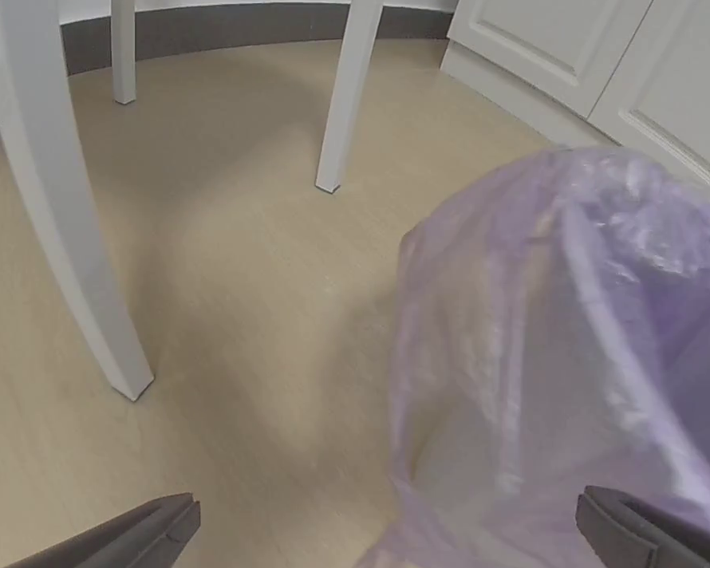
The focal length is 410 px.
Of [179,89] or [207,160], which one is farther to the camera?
[179,89]

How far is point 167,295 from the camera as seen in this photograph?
36.5 centimetres

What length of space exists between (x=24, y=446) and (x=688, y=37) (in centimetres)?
102.8

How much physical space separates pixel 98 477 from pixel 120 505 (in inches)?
1.04

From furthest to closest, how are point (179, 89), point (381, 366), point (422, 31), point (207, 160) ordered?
point (422, 31)
point (179, 89)
point (207, 160)
point (381, 366)

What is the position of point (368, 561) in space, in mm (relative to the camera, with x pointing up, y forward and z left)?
(-192, 252, -7)

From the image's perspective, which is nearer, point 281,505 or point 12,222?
point 281,505

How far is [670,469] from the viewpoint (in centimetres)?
7.5

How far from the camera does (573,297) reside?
0.110 meters

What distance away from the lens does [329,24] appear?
0.900 meters

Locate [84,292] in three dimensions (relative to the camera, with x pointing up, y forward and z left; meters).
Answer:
(-0.004, 0.198, 0.144)

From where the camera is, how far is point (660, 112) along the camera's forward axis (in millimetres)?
619

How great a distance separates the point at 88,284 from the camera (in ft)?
0.650

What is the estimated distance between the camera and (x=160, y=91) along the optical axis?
2.014 feet

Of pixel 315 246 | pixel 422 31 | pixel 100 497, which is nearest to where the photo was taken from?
pixel 100 497

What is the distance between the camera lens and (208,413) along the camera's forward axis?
302mm

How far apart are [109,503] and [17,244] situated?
291 millimetres

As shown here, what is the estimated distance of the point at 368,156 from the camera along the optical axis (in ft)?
1.963

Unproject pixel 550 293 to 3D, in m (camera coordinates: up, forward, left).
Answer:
(-0.003, 0.119, -0.060)

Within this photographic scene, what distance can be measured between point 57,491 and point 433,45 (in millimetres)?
1300

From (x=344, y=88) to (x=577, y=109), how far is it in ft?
1.899

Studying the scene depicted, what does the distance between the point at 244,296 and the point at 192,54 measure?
620mm

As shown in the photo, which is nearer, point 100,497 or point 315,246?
point 100,497
